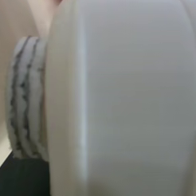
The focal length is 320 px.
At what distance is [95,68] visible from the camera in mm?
56

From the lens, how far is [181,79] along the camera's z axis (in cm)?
5.6

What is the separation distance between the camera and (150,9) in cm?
6.2

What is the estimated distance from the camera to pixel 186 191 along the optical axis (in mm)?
57

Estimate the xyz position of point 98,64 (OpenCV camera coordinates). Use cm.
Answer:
(0.0, -0.6, 5.6)

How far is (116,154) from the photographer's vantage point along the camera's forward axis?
0.180 ft

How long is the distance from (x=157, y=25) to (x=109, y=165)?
0.091 ft

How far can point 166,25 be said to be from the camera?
0.196ft

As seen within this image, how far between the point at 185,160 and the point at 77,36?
3.0 centimetres

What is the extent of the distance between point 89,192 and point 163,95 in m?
0.02

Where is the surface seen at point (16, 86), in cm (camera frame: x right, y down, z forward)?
(-1.6, -0.2, 6.0)

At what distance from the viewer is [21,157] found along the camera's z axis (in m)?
0.06

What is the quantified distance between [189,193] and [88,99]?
0.03 meters

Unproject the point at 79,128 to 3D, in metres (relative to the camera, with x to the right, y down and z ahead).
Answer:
(-0.003, 0.005, 0.055)

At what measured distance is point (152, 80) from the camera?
5.6 centimetres

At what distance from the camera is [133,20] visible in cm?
6.0
